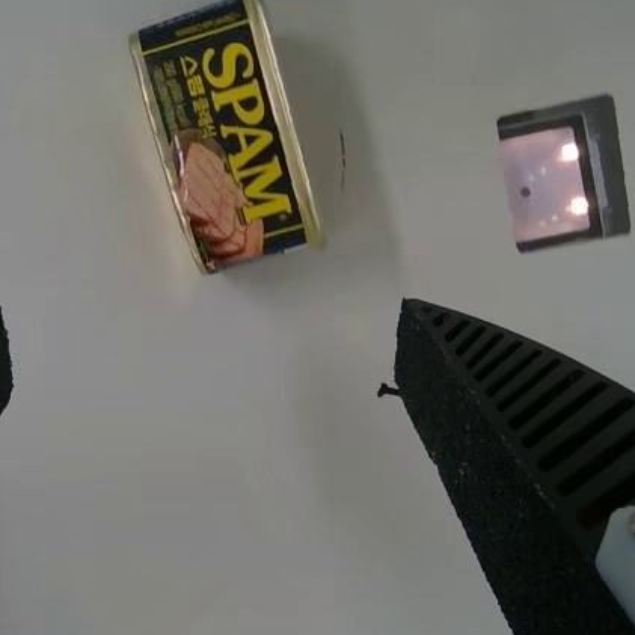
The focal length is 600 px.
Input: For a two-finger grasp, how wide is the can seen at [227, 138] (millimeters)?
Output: 51mm
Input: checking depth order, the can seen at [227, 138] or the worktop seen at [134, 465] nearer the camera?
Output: the can
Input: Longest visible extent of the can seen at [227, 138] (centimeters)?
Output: 9cm
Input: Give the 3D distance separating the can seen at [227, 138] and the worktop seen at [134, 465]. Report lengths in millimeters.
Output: 158mm
